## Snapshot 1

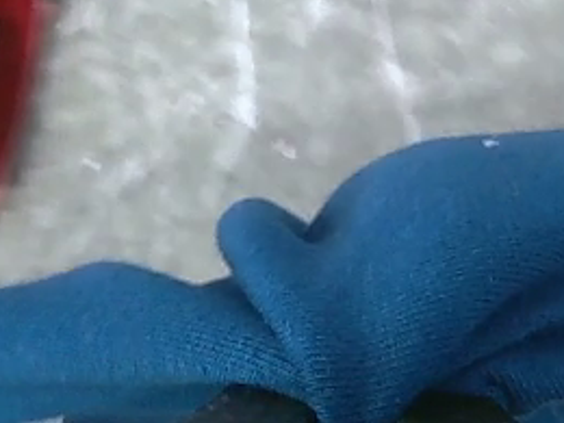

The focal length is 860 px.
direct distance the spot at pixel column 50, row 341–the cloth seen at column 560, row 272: 71 mm
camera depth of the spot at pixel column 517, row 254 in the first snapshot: 111 mm
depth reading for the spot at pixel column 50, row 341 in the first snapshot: 123 mm
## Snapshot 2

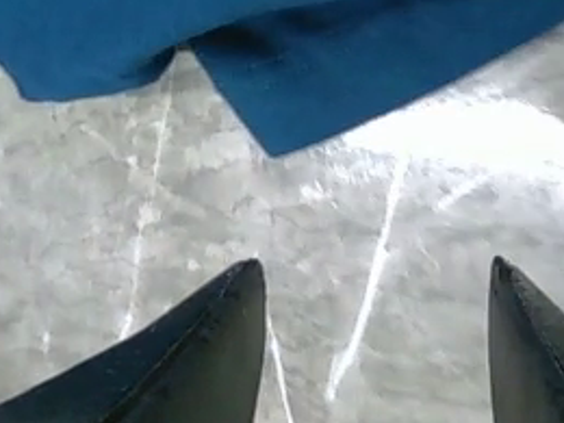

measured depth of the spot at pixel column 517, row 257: 202 mm
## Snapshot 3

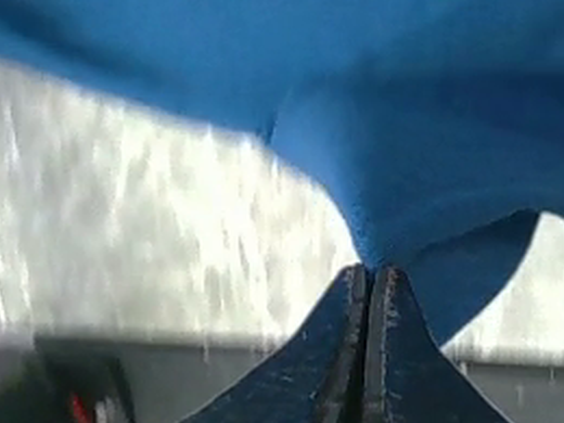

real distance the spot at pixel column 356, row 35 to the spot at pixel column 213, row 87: 89 mm
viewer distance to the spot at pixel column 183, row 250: 471 mm
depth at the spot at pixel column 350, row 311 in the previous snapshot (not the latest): 240 mm
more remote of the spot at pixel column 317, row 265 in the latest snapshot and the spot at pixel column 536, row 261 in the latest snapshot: The spot at pixel column 317, row 265 in the latest snapshot
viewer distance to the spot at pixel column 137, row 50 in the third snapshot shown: 403 mm
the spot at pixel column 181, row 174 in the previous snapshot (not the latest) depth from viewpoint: 261 mm
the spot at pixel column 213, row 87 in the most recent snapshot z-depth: 378 mm
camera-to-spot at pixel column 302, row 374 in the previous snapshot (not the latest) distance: 260 mm
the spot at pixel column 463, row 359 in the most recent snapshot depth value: 347 mm
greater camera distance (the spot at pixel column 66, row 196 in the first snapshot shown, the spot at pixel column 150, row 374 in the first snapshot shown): The spot at pixel column 66, row 196 in the first snapshot shown
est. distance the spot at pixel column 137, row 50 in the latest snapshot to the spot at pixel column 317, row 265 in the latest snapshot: 129 mm
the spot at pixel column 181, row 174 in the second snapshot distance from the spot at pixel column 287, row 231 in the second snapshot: 40 mm
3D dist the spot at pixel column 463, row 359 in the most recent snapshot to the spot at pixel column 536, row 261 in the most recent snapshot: 65 mm
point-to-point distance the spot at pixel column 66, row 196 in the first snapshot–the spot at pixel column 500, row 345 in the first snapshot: 601 mm
